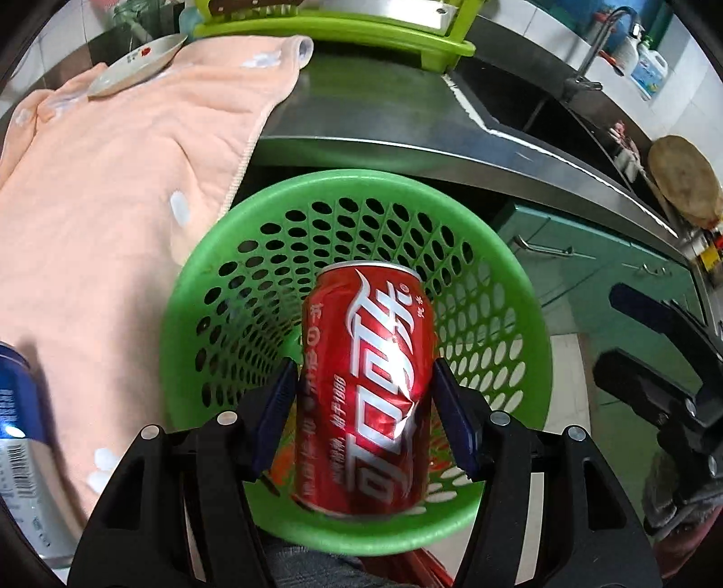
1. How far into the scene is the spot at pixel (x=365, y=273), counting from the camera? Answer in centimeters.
~11 cm
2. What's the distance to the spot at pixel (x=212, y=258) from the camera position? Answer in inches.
~7 in
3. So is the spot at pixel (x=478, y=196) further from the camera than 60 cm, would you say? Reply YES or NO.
NO
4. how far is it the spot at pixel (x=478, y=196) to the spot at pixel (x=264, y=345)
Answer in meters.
~0.29 m
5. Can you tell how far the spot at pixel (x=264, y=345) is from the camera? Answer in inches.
~12 in
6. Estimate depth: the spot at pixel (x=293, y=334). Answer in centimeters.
~37 cm
